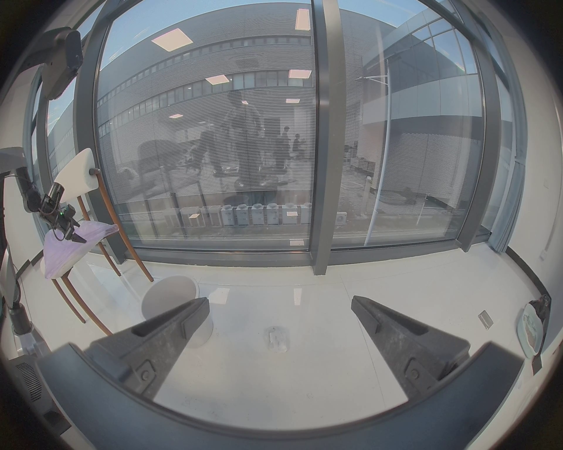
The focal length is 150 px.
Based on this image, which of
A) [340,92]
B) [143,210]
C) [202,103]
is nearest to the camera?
[340,92]

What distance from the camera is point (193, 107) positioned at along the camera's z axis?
0.550 meters

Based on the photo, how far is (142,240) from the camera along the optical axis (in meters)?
0.900

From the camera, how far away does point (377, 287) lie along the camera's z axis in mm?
689

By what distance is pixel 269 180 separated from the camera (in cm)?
73.1

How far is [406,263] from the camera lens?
2.695ft

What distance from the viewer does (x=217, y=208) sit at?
0.796m

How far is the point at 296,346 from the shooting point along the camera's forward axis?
1.577 ft

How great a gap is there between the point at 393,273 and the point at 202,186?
119.9cm

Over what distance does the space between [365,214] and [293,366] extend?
2.789 ft

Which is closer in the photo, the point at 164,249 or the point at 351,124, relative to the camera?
the point at 351,124

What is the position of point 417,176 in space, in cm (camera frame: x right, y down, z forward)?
(86.7, -31.4, 73.4)

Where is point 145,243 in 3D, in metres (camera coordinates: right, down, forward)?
(-1.018, 0.134, 0.912)

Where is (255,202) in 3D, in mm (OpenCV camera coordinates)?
(-130, -123, 783)

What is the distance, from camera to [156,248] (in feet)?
2.950

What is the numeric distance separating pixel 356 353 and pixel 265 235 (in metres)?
0.719

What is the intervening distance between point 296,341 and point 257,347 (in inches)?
6.02

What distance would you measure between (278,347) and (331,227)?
0.539 m

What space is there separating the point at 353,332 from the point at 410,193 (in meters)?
0.893

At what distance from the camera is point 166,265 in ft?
2.747

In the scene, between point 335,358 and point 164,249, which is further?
point 164,249

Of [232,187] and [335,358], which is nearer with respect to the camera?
[335,358]

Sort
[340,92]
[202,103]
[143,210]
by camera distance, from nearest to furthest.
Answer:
[340,92] → [202,103] → [143,210]
